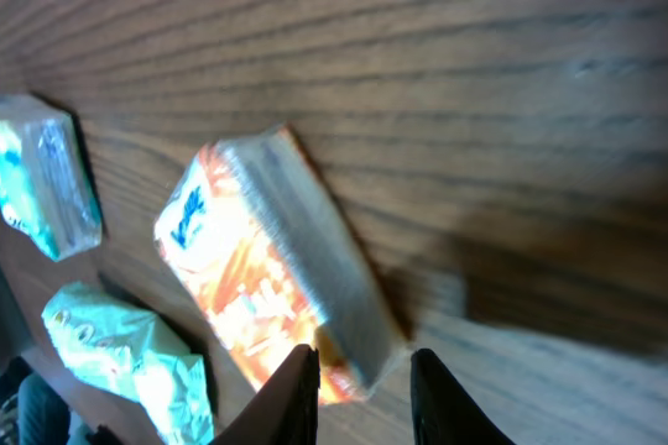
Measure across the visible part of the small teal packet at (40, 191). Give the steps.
Real size: about 8.2 cm
Endpoints: (11, 95), (61, 258)
Size in the image = sqrt((61 - 11)^2 + (258 - 95)^2) = 170 px
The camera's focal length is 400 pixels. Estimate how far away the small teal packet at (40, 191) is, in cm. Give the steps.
Distance = focal length * real size / size in the image = 400 * 8.2 / 170 = 19.3 cm
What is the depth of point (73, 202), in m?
0.200
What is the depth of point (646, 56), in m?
0.064
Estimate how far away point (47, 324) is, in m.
0.230
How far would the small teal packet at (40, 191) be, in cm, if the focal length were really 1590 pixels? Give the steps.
Distance = focal length * real size / size in the image = 1590 * 8.2 / 170 = 76.7 cm
